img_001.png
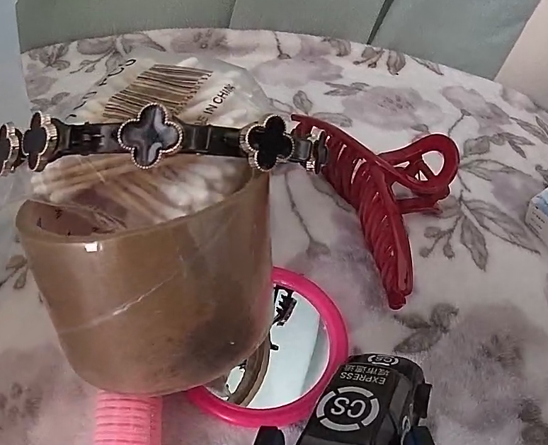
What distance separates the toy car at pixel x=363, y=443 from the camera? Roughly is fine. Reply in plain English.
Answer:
It's 4 inches away.
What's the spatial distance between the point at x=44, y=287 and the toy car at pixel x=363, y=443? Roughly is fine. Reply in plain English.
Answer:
About 4 inches.
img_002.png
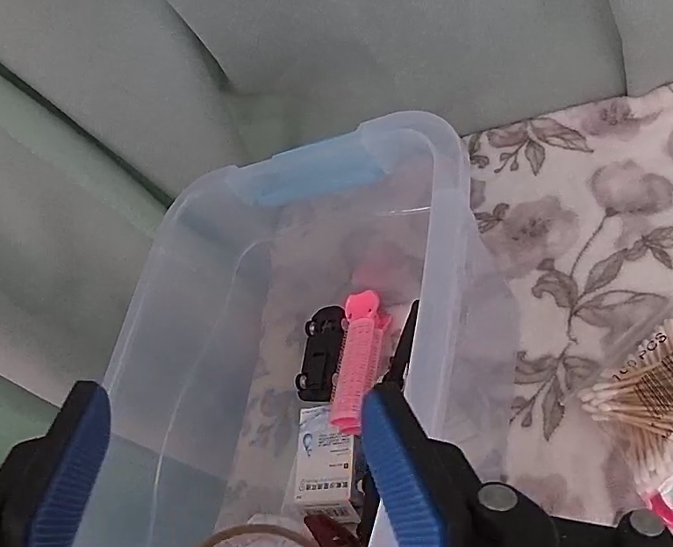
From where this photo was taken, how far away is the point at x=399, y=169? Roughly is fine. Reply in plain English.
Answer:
It's 11 inches away.
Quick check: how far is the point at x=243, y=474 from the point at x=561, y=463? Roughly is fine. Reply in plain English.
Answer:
Close to 10 inches.
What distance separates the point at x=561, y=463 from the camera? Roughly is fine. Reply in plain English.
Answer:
Close to 11 inches.
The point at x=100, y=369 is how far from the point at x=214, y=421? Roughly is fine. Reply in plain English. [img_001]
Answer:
Best guess: 2 inches.
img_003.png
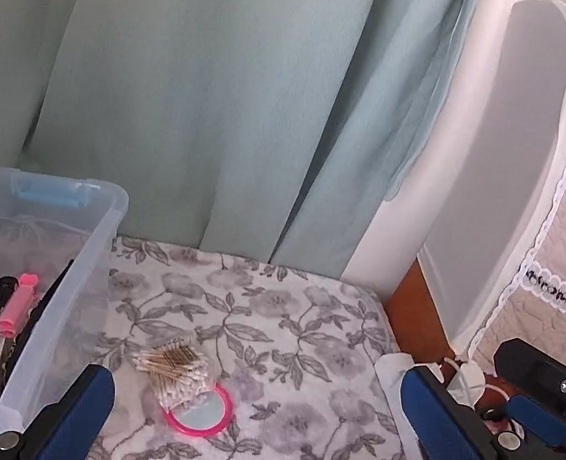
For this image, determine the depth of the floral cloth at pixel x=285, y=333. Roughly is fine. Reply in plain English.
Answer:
It's 17 inches away.
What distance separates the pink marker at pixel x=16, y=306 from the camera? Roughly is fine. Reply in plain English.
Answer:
Somewhere near 11 inches.
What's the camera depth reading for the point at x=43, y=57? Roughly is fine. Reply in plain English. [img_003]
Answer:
That's 11 inches.
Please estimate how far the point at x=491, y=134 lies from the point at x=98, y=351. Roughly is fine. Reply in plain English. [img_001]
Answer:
Roughly 12 inches.
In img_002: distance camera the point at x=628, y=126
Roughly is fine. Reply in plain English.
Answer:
Looks like 14 inches.
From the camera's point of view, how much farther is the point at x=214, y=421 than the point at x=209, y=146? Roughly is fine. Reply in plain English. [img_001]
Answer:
Depth difference is 1 inch.
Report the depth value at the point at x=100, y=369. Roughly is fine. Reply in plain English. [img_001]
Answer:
Around 5 inches.
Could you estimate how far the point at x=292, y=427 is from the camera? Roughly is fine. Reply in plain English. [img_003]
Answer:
It's 13 inches away.
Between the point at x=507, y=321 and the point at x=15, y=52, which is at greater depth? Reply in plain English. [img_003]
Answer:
The point at x=507, y=321 is the farther one.
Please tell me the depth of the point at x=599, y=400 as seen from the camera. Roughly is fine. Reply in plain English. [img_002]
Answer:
Roughly 11 inches from the viewpoint.
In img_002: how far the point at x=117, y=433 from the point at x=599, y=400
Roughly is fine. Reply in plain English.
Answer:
11 inches or so.
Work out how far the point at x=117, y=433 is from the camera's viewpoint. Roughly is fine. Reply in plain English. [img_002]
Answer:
Depth: 12 inches.
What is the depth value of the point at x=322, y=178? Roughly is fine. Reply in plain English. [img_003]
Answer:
It's 17 inches away.
